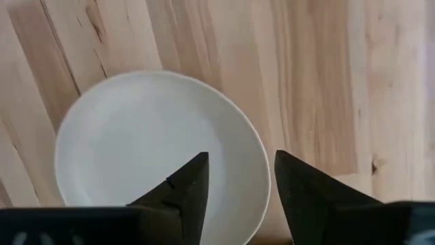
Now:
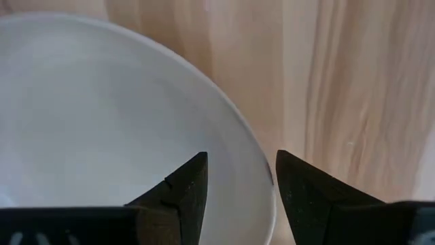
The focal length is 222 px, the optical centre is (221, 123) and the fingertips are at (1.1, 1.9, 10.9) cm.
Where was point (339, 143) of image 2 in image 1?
[304, 131]
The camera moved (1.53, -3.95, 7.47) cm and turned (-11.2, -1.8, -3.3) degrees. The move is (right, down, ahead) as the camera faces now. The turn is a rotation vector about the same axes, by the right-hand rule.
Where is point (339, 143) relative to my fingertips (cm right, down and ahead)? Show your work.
Match in image 1: (304, 131)
Lens distortion: small
Without the rotation = (304, 131) rotated by (11.2, 1.8, 3.3) degrees = (314, 92)
Shift in y = 92 - 143 = -51 px
Pixels from centre = 92 - 123 = -31 px
Depth = (focal length × move down - pixels from centre × move ahead) / shift = (222 × (-3.95) - (-31) × 7.47) / (-51) = (-876.9 - (-231.57)) / (-51) = -645.33 / (-51) = 12.7 cm
Right of the camera = (x - centre x) × depth / focal length = (339 - 221) × 12.7 / 222 = 6.8 cm
Down from the camera = (y - centre y) × depth / focal length = (143 - 123) × 12.7 / 222 = 1.1 cm
Offset = (right, down, depth) - fingertips = (6.8, 1.1, 12.7) - (1.1, 1.9, 10.9) = (5.7, -0.8, 1.8) cm
Between the fingers? no
